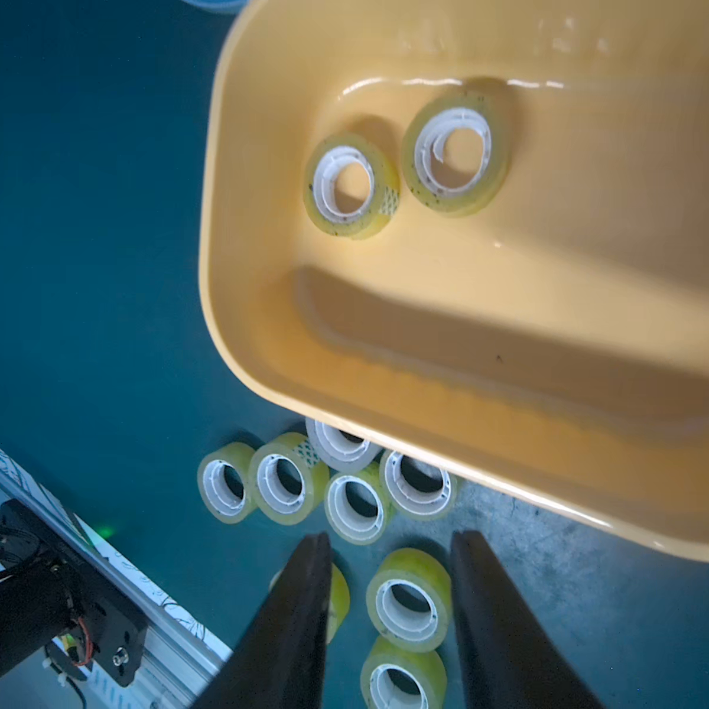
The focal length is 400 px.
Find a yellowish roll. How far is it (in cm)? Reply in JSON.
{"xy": [344, 151], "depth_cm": 19.5}
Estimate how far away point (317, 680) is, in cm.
8.5
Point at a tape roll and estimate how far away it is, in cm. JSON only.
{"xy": [410, 574], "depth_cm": 22.1}
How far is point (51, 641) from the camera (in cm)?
37.5
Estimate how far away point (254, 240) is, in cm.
19.0
